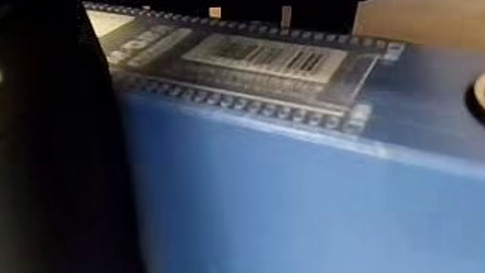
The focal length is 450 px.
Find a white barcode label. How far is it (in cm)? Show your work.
Pixel: (225, 50)
Endpoints: (194, 47), (337, 67)
Size in the image = √((337 - 194)² + (67 - 47)²) = 144 px
True size ≈ 2.4 cm
Depth = focal length × true size / size in the image = 450 × 2.4 / 144 = 7.5 cm
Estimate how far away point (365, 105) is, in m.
0.07
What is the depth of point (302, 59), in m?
0.07
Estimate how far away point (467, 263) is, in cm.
6.6
